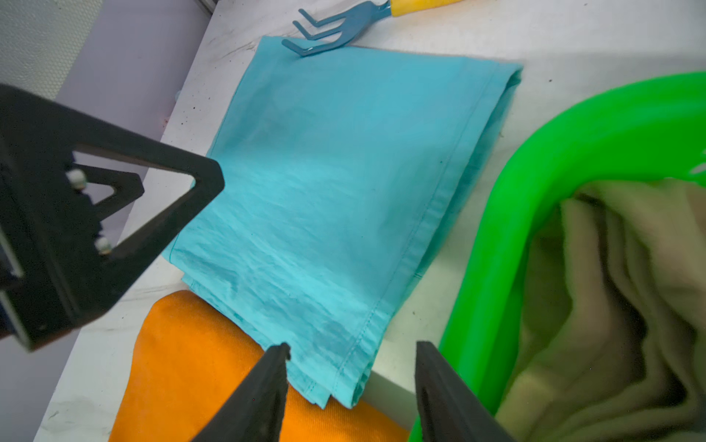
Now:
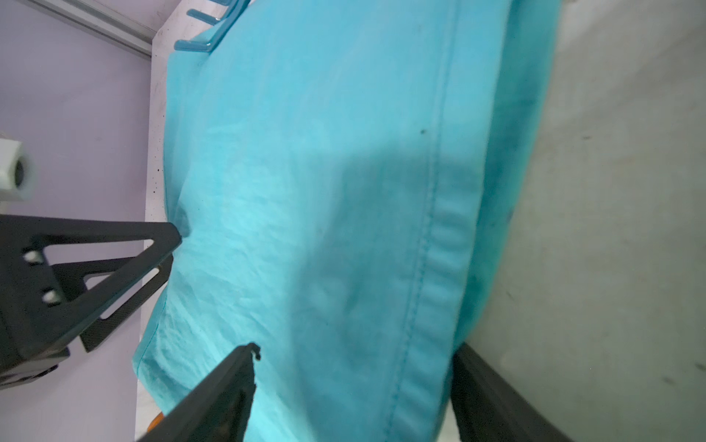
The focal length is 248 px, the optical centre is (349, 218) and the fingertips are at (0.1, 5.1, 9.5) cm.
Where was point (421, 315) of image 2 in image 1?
[418, 233]
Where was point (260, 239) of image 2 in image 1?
[321, 186]
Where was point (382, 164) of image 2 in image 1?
[418, 169]
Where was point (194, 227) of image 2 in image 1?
[255, 164]
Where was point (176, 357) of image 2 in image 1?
[217, 250]
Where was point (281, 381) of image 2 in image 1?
[327, 260]
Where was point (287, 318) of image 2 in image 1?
[334, 232]
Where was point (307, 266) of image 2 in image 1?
[357, 207]
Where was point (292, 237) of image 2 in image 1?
[349, 190]
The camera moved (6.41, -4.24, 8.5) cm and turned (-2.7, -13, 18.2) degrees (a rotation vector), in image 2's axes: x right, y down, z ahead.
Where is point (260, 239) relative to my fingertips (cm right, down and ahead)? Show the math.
Same point in image 1: (321, 186)
Lens distortion: small
Without the rotation = (321, 186) rotated by (2.7, 13, -18.2) degrees = (366, 176)
Shift in x = 366 - 260 = 106 px
Pixels from centre = 366 - 349 = 17 px
Depth = (focal length · move right - pixels from centre · move ahead) / shift = (248 · 6.41 - 17 · 8.5) / 106 = (1589.68 - 144.5) / 106 = 1445.18 / 106 = 13.6 cm
Right of the camera = (x - centre x) · depth / focal length = (260 - 349) · 13.6 / 248 = -4.9 cm
Down from the camera = (y - centre y) · depth / focal length = (239 - 218) · 13.6 / 248 = 1.2 cm
Offset = (right, down, depth) - fingertips = (-4.9, 1.2, 13.6) - (0.1, 5.1, 9.5) = (-5.0, -3.9, 4.1) cm
Is that point where the fingertips would close? no
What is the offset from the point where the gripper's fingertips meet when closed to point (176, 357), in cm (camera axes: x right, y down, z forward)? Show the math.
Same point in image 1: (217, 250)
Lens distortion: small
Without the rotation = (217, 250) rotated by (2.7, 13, -18.2) degrees = (295, 264)
Shift in x = 295 - 176 = 119 px
Pixels from centre = 295 - 349 = -54 px
Depth = (focal length · move right - pixels from centre · move ahead) / shift = (248 · 6.41 - (-54) · 8.5) / 119 = (1589.68 - (-459)) / 119 = 2048.68 / 119 = 17.2 cm
Right of the camera ≈ -12.0 cm
Down from the camera ≈ 9.0 cm
Offset = (right, down, depth) - fingertips = (-12.0, 9.0, 17.2) - (0.1, 5.1, 9.5) = (-12.1, 3.9, 7.7) cm
Is that point where the fingertips would close? no
